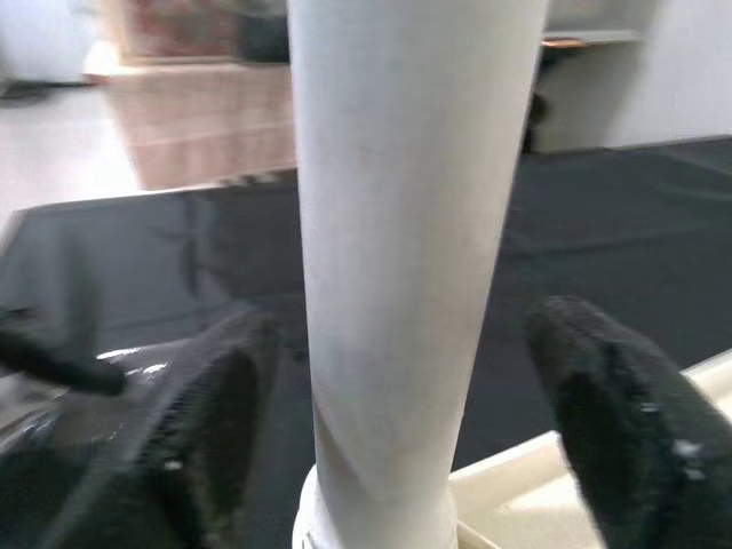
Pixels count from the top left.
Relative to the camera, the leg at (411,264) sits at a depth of 0.07 m.
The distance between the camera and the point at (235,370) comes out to 0.08 m.
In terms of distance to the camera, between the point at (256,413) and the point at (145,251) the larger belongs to the point at (145,251).
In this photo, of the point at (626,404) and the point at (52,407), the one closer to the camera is the point at (626,404).
